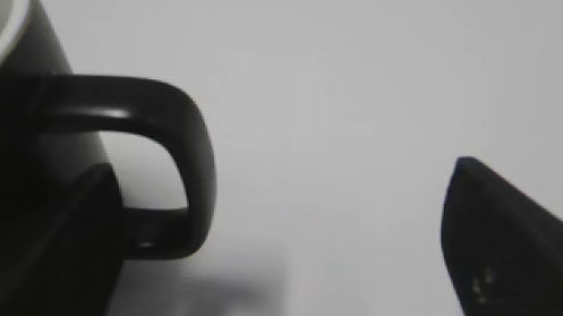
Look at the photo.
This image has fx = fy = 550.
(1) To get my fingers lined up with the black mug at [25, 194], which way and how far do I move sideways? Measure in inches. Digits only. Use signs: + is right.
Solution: -2.0
